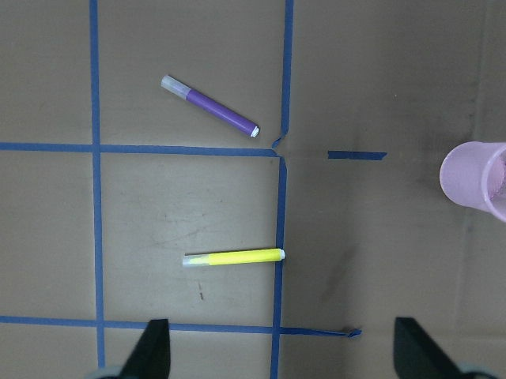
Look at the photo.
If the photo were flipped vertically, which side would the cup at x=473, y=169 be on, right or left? right
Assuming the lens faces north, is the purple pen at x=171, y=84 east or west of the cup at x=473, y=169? west
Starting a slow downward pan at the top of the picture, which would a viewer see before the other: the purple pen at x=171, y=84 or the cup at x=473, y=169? the purple pen
